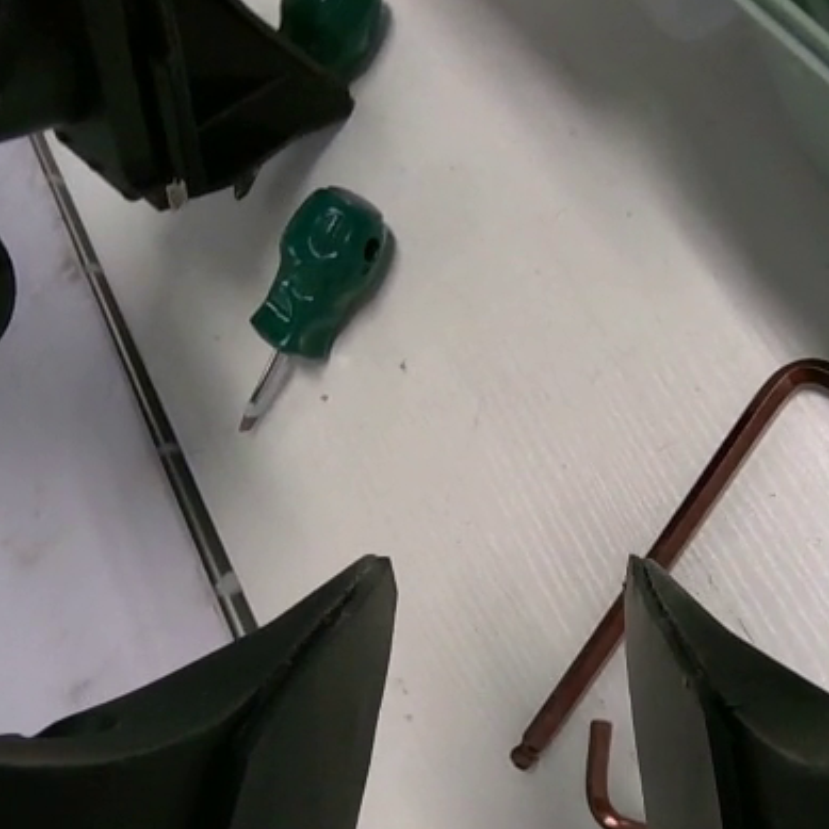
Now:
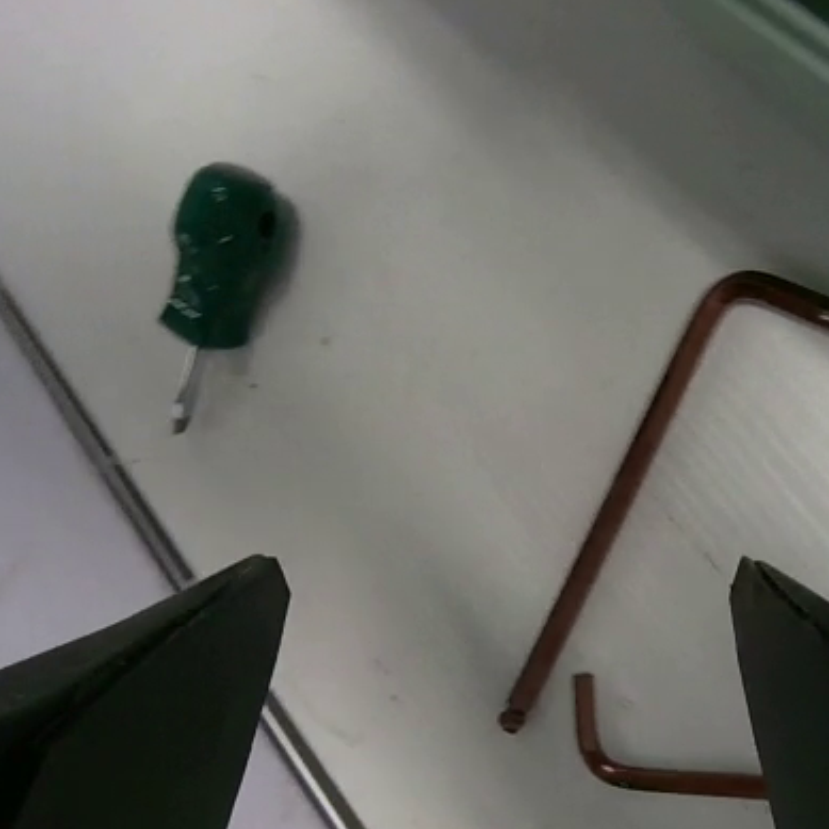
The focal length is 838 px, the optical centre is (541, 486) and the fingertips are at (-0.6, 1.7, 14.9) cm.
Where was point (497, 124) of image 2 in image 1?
[598, 192]
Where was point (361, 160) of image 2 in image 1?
[465, 206]
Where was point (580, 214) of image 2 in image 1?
[666, 284]
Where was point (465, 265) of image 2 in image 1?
[548, 315]
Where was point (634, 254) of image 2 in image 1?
[712, 329]
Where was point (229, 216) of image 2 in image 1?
[337, 235]
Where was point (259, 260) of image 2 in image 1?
[356, 281]
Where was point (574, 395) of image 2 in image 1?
[634, 451]
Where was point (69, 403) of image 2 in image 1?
[140, 388]
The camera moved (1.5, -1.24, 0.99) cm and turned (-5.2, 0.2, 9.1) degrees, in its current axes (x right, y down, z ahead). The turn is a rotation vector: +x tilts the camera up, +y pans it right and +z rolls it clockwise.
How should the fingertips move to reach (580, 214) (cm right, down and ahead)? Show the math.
Same point in image 1: (666, 284)
Lens distortion: small
Without the rotation = (666, 284) rotated by (5.2, -0.2, -9.1) degrees = (626, 184)
Parallax in x = 626 − 580 = 46 px
Pixels from centre = 626 − 541 = 85 px
Depth = (focal length × move right − pixels from centre × move ahead) / parallax = (838 × 1.5 − 85 × 0.99) / 46 = (1257 − 84.15) / 46 = 1172.85 / 46 = 25.5 cm
Right of the camera = (x − centre x) × depth / focal length = (580 − 541) × 25.5 / 838 = 1.2 cm
Down from the camera = (y − centre y) × depth / focal length = (214 − 486) × 25.5 / 838 = -8.3 cm
From the fingertips = (right, down, depth) − fingertips = (1.2, -8.3, 25.5) − (-0.6, 1.7, 14.9) = (1.8, -10.0, 10.6) cm
Between the fingers? no
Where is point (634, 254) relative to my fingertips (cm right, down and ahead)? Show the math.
Same point in image 1: (712, 329)
Lens distortion: small
Without the rotation = (712, 329) rotated by (5.2, -0.2, -9.1) degrees = (679, 223)
Parallax in x = 679 − 634 = 45 px
Pixels from centre = 679 − 541 = 138 px
Depth = (focal length × move right − pixels from centre × move ahead) / parallax = (838 × 1.5 − 138 × 0.99) / 45 = (1257 − 136.62) / 45 = 1120.38 / 45 = 24.9 cm
Right of the camera = (x − centre x) × depth / focal length = (634 − 541) × 24.9 / 838 = 2.8 cm
Down from the camera = (y − centre y) × depth / focal length = (254 − 486) × 24.9 / 838 = -6.9 cm
From the fingertips = (right, down, depth) − fingertips = (2.8, -6.9, 24.9) − (-0.6, 1.7, 14.9) = (3.4, -8.6, 10.0) cm
Between the fingers? no
